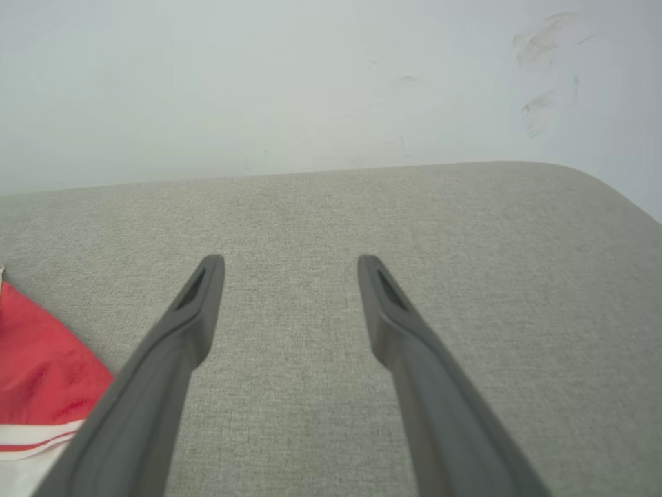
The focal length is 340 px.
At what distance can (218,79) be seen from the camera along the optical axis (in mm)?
501

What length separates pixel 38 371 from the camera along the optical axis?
0.573ft

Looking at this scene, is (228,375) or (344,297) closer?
(228,375)

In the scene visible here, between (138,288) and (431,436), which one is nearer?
(431,436)

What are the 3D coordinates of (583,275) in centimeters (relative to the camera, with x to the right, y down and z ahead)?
(19.2, 2.1, 27.8)

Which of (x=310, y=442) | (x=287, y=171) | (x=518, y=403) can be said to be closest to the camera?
(x=310, y=442)

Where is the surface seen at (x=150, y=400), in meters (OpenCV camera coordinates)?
(-0.034, 0.029, 0.059)

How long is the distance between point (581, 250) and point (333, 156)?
387 mm

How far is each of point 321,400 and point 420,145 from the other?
0.496m

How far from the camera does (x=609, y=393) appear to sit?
0.205 m

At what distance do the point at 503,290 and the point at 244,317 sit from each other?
0.622 feet

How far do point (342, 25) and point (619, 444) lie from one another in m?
0.526

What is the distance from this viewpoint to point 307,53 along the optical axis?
0.491 m

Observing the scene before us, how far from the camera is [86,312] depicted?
0.777 feet

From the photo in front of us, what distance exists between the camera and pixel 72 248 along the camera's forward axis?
299mm

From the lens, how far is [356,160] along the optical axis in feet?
1.953

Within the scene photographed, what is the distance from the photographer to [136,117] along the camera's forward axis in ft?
1.715

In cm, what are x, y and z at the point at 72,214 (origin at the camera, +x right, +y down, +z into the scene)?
(-30.4, -4.0, 35.6)

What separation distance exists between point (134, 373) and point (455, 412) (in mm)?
63

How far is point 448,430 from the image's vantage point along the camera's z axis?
65 mm

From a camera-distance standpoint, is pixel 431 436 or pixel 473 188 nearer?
pixel 431 436

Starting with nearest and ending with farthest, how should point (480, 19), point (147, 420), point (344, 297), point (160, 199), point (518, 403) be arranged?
point (147, 420)
point (518, 403)
point (344, 297)
point (160, 199)
point (480, 19)

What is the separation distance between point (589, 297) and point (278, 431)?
0.236 m
